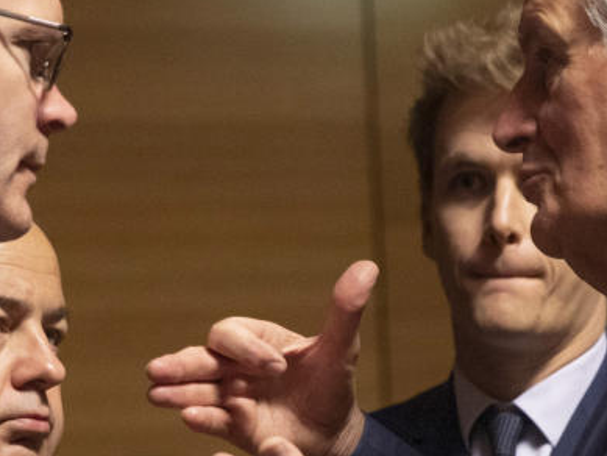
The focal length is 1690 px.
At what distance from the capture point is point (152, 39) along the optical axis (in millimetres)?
4480

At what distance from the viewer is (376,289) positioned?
179 inches

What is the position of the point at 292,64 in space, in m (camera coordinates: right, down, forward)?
(-0.03, -0.44, 4.54)

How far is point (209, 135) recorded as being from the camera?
14.8 ft

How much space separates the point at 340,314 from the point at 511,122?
1.19ft

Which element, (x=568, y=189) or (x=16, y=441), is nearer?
(x=568, y=189)

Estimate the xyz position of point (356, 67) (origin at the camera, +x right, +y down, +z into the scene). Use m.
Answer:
(0.14, -0.43, 4.56)

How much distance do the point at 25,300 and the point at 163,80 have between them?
230 centimetres

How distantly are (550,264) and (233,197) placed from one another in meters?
2.05

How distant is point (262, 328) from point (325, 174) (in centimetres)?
238

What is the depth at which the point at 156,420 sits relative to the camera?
14.4ft

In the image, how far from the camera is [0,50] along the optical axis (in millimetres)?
1565

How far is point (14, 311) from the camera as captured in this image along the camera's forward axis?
2.25m

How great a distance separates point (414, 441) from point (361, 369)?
1.94 meters

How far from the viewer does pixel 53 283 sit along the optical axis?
7.58 ft

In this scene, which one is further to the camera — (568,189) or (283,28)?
(283,28)

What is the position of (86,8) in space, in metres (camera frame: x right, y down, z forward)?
(-0.56, -0.57, 4.39)

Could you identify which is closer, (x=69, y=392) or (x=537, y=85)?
(x=537, y=85)

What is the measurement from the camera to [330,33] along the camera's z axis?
4547mm

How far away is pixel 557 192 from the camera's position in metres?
1.75

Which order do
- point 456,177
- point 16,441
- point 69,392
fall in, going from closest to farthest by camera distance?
1. point 16,441
2. point 456,177
3. point 69,392

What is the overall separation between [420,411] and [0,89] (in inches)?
47.4

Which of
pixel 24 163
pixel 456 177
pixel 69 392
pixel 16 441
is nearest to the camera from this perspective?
pixel 24 163
